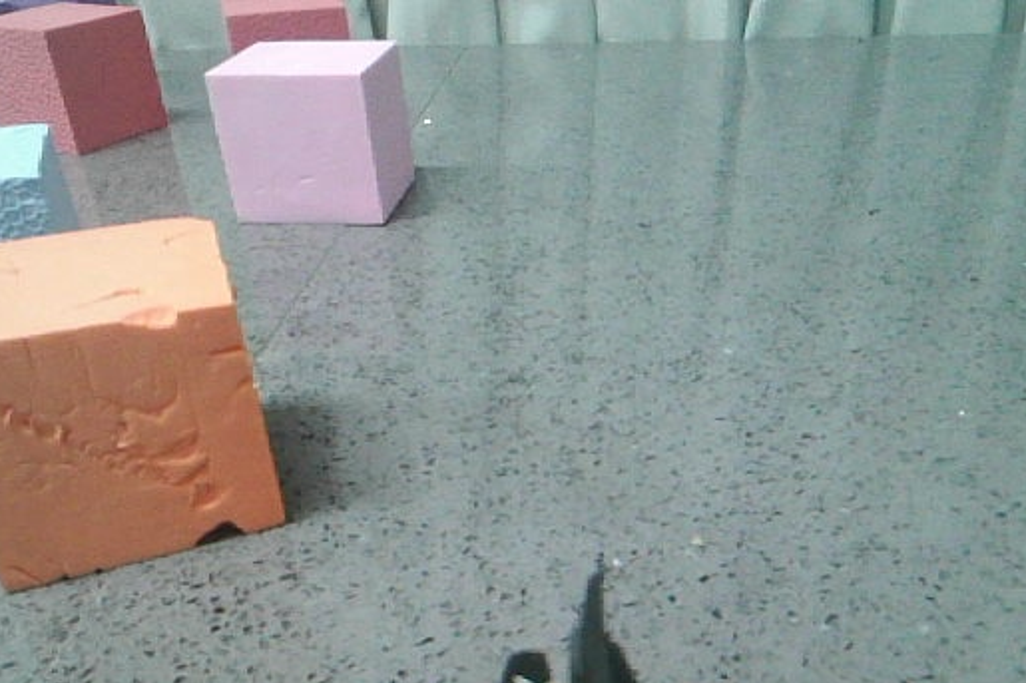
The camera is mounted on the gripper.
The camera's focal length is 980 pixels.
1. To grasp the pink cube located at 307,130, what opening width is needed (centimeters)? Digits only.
8.4
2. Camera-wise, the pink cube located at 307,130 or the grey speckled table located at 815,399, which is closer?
grey speckled table
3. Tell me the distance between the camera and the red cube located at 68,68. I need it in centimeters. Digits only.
48.8
